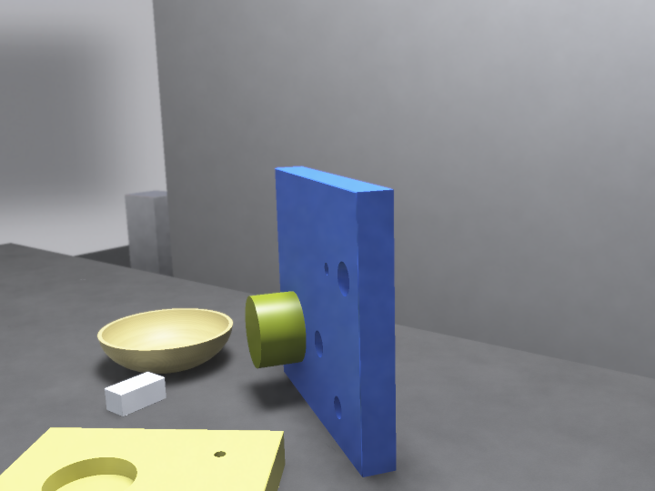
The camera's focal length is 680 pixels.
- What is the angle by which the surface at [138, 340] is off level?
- 43 deg
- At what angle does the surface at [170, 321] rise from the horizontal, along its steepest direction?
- 64 deg
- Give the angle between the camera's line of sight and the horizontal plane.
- 11 deg
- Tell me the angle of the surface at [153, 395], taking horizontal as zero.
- 90 deg
